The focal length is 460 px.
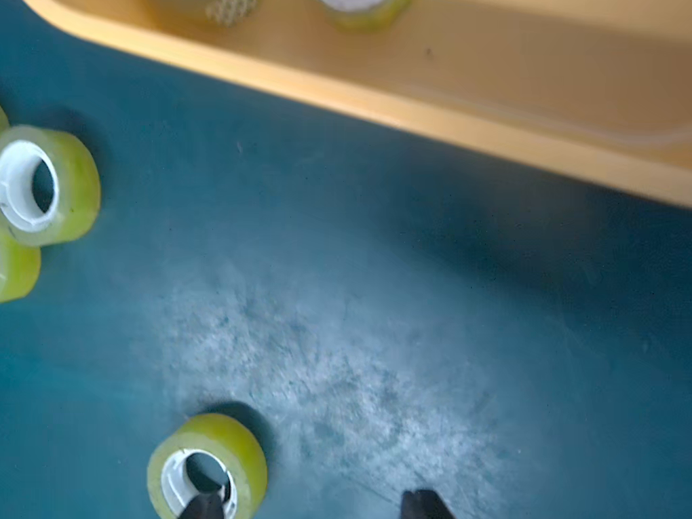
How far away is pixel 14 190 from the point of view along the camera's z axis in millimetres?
192

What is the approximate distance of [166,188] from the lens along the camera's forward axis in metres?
0.192

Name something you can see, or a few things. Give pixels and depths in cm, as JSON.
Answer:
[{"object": "single roll", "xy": [214, 444], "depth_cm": 18.0}]

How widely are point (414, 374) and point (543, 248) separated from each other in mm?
63

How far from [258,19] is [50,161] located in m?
0.102

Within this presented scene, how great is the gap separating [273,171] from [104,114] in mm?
84

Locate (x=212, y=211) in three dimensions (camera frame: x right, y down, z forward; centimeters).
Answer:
(-5.8, -1.9, 18.9)

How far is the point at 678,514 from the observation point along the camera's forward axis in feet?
0.547

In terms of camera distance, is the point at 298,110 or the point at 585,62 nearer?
the point at 585,62

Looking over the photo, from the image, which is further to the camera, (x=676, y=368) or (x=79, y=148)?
(x=79, y=148)

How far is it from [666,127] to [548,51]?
42 mm

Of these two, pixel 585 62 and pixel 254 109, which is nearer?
pixel 585 62

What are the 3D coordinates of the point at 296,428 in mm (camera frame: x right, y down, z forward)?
(-22, 67, 190)

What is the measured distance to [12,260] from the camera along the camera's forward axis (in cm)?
19.5

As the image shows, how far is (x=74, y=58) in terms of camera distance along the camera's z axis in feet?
0.642

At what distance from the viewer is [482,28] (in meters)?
0.162

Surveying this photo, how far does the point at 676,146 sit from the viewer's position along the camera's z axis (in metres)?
0.152

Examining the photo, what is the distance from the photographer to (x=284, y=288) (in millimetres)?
186
